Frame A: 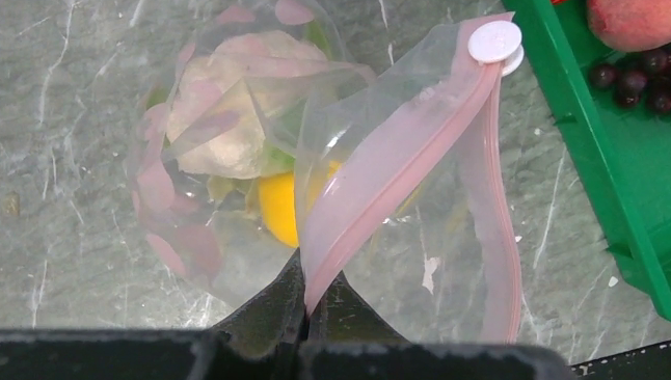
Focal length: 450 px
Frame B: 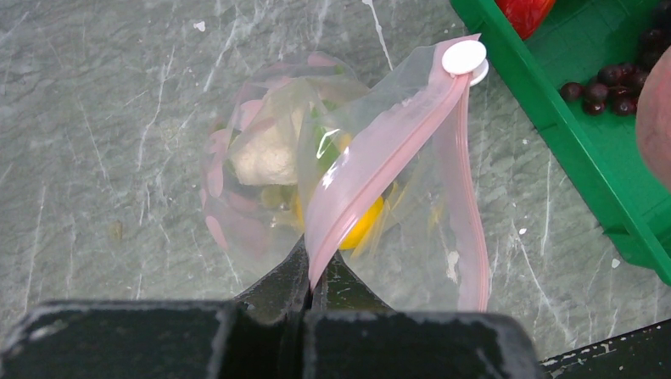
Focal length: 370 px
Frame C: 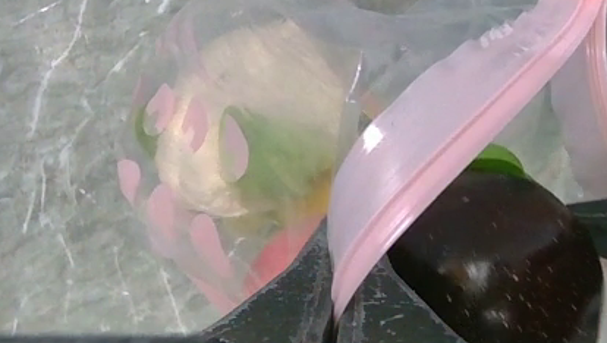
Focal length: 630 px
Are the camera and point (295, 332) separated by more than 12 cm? nope
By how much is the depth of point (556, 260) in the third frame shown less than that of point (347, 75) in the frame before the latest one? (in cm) 23.1 cm
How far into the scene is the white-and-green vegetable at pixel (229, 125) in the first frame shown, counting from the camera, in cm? 28.1 cm
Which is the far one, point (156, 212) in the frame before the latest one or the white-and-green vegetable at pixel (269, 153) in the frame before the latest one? point (156, 212) in the frame before the latest one
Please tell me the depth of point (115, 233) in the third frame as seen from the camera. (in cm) 38.5 cm
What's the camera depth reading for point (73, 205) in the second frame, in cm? 36.1 cm
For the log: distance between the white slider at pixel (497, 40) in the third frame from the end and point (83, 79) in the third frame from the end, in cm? 31.8 cm
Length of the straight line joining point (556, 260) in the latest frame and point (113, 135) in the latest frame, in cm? 30.1 cm
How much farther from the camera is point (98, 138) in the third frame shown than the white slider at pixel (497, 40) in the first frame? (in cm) 25.4 cm
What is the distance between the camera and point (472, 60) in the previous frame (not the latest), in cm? 13.3 cm
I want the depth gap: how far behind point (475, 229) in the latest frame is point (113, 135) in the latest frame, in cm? 24.8 cm
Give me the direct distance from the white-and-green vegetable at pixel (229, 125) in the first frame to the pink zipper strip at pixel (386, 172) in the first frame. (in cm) 19.5 cm
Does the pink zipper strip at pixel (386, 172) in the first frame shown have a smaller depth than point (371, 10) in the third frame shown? yep
